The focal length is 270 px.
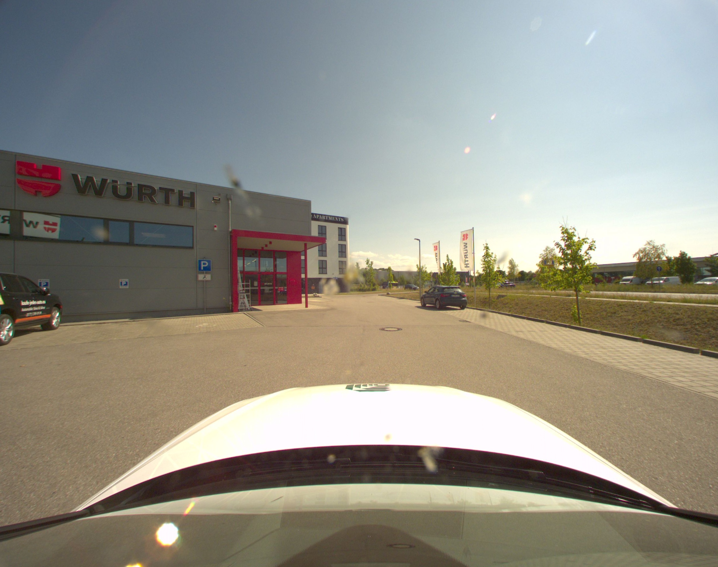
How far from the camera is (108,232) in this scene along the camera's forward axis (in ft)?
39.7

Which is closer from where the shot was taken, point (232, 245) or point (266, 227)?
point (232, 245)

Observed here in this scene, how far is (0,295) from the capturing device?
6.93 metres

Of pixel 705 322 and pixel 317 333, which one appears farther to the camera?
pixel 705 322

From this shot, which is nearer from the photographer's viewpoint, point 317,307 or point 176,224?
point 176,224

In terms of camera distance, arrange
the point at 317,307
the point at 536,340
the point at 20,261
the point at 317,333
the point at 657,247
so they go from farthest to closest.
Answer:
the point at 657,247 → the point at 317,307 → the point at 20,261 → the point at 317,333 → the point at 536,340

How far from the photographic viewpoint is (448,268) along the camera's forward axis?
2751cm

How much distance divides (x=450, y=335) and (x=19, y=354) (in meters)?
10.5

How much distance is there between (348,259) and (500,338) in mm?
45970

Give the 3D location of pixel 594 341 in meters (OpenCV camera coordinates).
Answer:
(5.85, 1.49, 6.81)

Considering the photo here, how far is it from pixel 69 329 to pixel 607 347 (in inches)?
661

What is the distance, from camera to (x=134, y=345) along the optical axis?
22.3 ft

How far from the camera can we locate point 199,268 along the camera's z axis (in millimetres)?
13759

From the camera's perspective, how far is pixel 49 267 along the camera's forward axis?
11.0 m

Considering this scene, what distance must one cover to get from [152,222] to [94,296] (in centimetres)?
397

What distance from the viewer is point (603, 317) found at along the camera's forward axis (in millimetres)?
15184

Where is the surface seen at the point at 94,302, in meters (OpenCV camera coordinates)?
(-11.74, 0.87, 11.68)

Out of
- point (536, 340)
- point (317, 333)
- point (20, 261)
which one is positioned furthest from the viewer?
point (20, 261)

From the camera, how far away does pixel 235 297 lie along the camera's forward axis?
14.1 m

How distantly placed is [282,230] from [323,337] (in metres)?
10.4

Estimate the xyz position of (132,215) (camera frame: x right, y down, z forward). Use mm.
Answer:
(-10736, -3035, 12452)

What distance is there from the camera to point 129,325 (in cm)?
1035

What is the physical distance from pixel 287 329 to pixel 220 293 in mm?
7295
